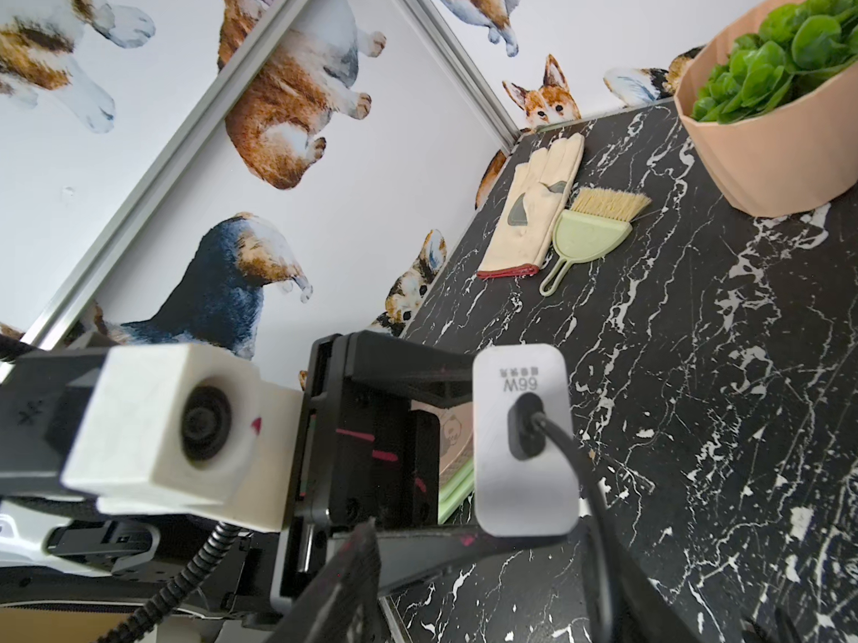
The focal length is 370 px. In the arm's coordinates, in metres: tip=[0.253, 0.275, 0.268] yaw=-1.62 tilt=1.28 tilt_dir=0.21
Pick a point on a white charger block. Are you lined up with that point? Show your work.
White charger block: at (520, 492)
Spot straight below the gripper: (497, 546)
Offset right in the image ≈ 0.011 m
Offset up in the image ≈ 0.010 m
Image right, in the arm's axes = (cos(yaw), sin(yaw)) = (cos(-1.62), sin(-1.62)) = (-0.049, -0.999)
Image up, in the arm's axes = (-sin(yaw), cos(yaw)) = (0.999, -0.049)
Move = offset right × image right + offset up × image up = 0.011 × (-0.049, -0.999) + 0.010 × (0.999, -0.049) = (0.009, -0.011) m
Goal = tip + move = (0.253, 0.275) + (0.009, -0.011) = (0.262, 0.264) m
Distance to move = √(0.009² + (-0.011)²) = 0.014 m
Lined up (within 0.02 m)? 0.014 < 0.02, so yes
